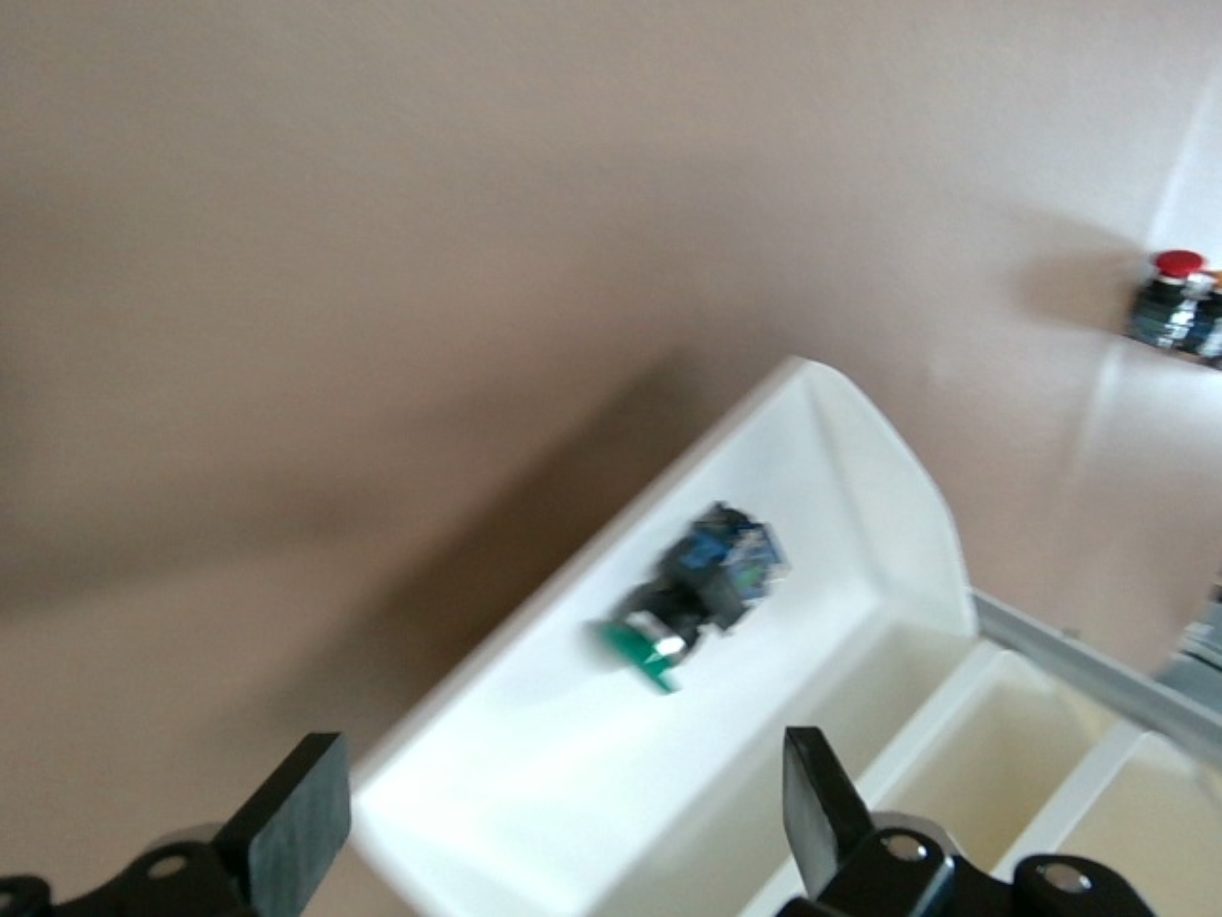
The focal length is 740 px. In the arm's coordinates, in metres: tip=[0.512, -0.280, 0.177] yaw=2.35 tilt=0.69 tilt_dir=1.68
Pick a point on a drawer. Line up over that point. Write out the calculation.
Drawer: pixel (537, 767)
Where the gripper would land: (340, 438)
Offset right in the picture ≈ 0.035 m
Offset up in the picture ≈ -0.133 m
Picture right, in the arm's axes = (cos(yaw), sin(yaw)) = (cos(2.35), sin(2.35)) = (-0.703, 0.711)
Picture up, in the arm's axes = (-sin(yaw), cos(yaw)) = (-0.711, -0.703)
Move = offset right * picture right + offset up * picture up = 0.035 * (-0.703, 0.711) + (-0.133) * (-0.711, -0.703) = (0.070, 0.118) m
Goal = tip + move = (0.512, -0.280) + (0.070, 0.118) = (0.582, -0.162) m
Distance to move = sqrt(0.070^2 + 0.118^2) = 0.137 m
Already lined up (within 0.02 m)? 0.137 >= 0.02, so no
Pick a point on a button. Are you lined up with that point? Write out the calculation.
Button: pixel (695, 595)
Where the gripper would land: (340, 438)
Offset right in the picture ≈ 0.113 m
Offset up in the picture ≈ -0.068 m
Picture right, in the arm's axes = (cos(yaw), sin(yaw)) = (cos(2.35), sin(2.35)) = (-0.703, 0.711)
Picture up, in the arm's axes = (-sin(yaw), cos(yaw)) = (-0.711, -0.703)
Move = offset right * picture right + offset up * picture up = 0.113 * (-0.703, 0.711) + (-0.068) * (-0.711, -0.703) = (-0.031, 0.128) m
Goal = tip + move = (0.512, -0.280) + (-0.031, 0.128) = (0.481, -0.152) m
Distance to move = sqrt((-0.031)^2 + 0.128^2) = 0.132 m
Lined up (within 0.02 m)? 0.132 >= 0.02, so no
